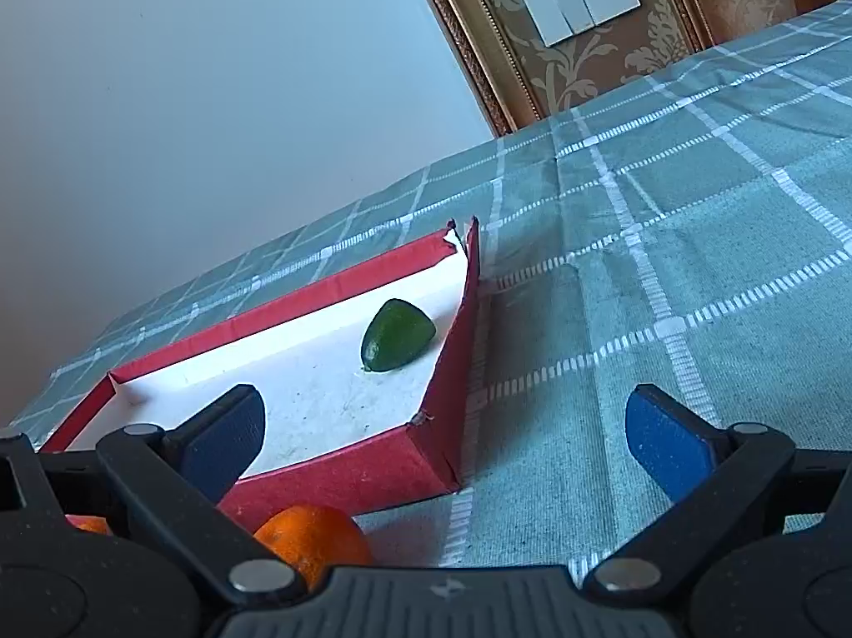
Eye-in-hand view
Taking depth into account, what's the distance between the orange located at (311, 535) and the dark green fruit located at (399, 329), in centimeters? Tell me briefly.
My estimate is 14.5 centimeters.
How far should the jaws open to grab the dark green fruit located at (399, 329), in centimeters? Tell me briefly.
About 4.0 centimeters, judging by the image.
